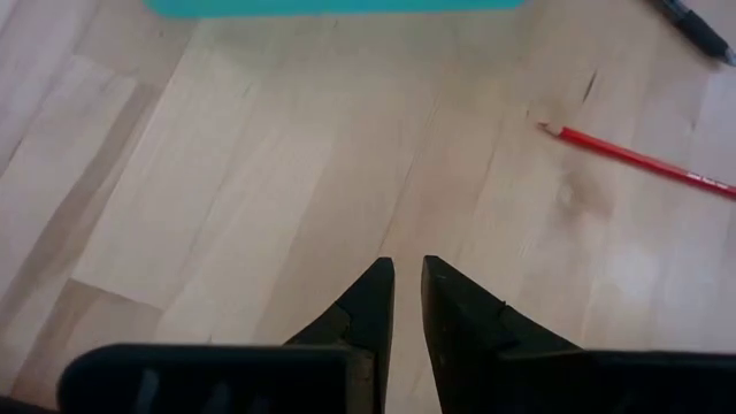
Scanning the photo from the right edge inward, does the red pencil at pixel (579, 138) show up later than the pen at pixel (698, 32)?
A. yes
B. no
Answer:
A
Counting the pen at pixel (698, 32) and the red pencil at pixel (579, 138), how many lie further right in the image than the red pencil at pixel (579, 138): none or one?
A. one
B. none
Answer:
A
